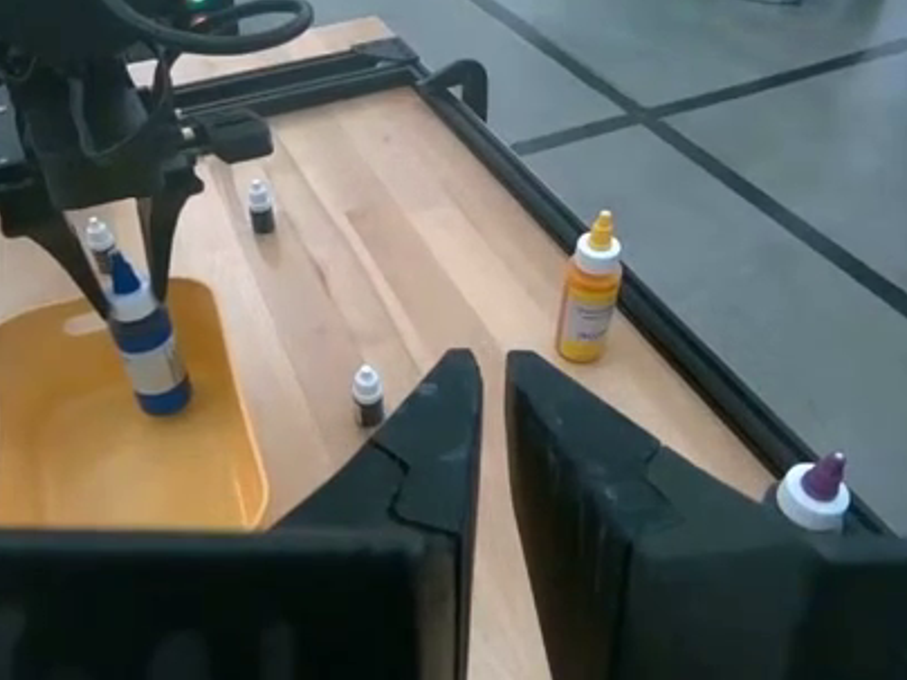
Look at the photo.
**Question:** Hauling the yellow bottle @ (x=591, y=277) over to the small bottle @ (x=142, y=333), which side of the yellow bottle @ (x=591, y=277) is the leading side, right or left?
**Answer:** left

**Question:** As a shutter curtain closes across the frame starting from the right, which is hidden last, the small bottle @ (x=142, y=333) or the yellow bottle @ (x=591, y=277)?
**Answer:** the small bottle

